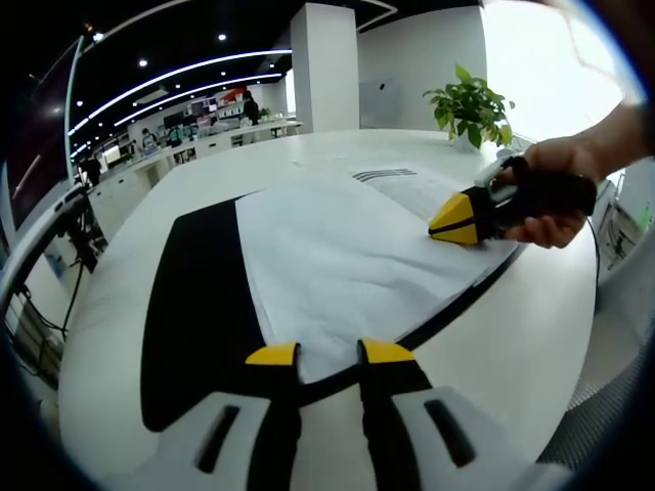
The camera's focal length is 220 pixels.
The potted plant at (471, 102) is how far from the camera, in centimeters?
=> 55.5 cm.
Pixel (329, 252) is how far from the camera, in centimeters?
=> 19.4 cm.
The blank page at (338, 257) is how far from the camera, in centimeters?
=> 18.7 cm.
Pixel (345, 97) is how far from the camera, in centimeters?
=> 245.3 cm.
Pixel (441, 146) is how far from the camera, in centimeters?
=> 68.9 cm.
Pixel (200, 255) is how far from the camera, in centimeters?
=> 20.8 cm.
